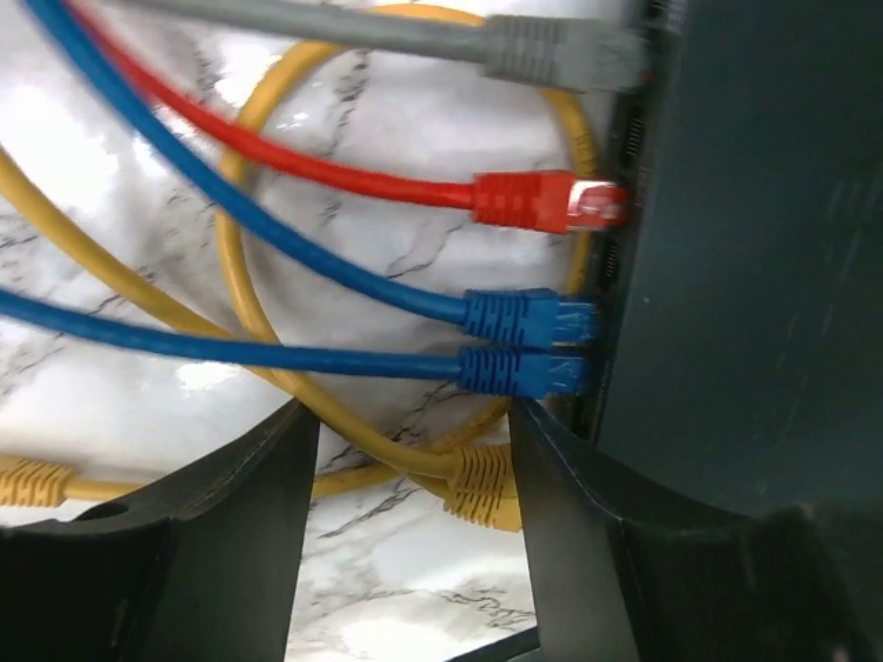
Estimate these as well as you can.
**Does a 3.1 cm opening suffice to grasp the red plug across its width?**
Yes

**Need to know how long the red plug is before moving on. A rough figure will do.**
3 cm

